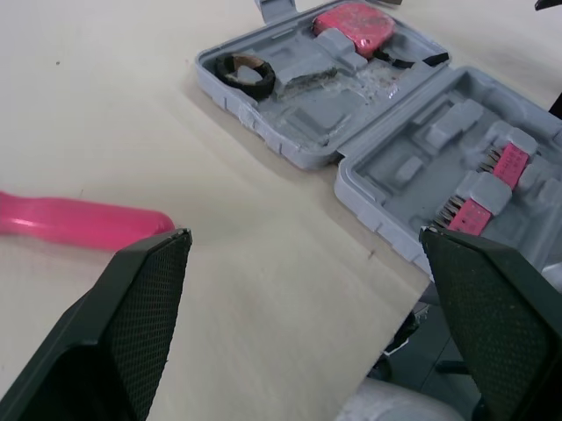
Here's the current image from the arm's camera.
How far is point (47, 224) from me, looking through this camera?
~16 centimetres.
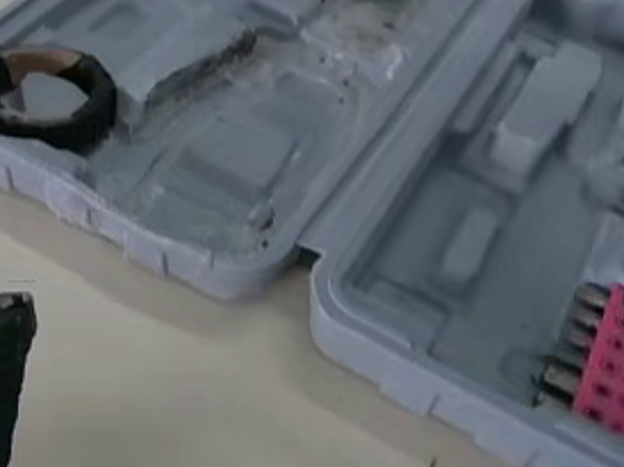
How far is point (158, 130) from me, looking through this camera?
~27 centimetres.
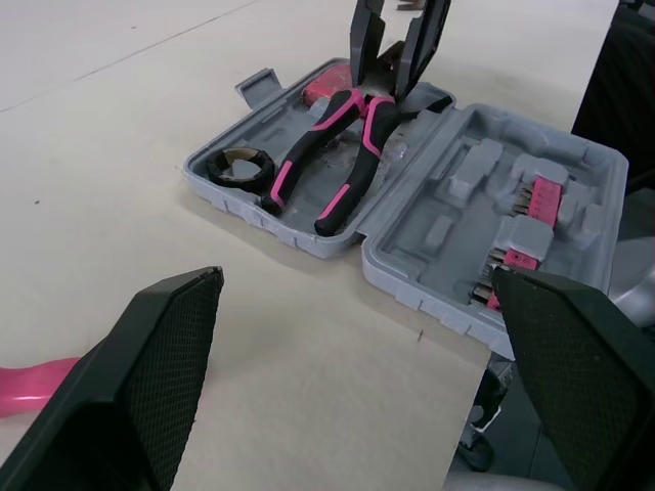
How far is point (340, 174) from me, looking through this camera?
~27 centimetres.
